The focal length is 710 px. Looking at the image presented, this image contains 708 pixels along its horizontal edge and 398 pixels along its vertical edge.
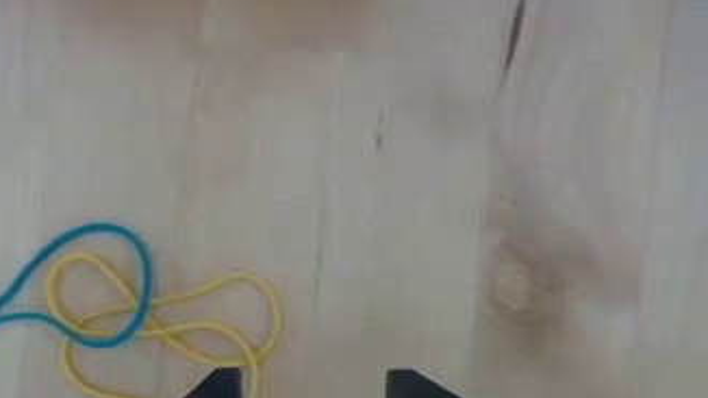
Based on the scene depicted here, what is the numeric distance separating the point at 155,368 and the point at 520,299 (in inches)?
4.44

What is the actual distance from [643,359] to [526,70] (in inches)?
3.62

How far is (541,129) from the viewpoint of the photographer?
227 mm

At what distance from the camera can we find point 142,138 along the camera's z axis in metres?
0.22

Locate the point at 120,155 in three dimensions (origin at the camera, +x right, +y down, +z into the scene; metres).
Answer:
(-0.076, -0.015, 0.222)

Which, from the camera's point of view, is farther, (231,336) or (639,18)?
(639,18)

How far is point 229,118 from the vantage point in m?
0.23

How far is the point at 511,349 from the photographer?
21.5cm

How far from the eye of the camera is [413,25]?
0.761 feet

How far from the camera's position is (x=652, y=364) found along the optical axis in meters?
0.22

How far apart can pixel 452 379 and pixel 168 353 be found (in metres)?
0.09

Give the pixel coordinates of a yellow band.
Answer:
(168,325)

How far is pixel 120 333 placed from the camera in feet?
0.69

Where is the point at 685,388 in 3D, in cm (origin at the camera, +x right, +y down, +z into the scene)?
(9.3, 5.5, 21.5)

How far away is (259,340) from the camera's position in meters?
0.21

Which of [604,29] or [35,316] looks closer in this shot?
[35,316]

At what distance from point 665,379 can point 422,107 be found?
0.348 feet
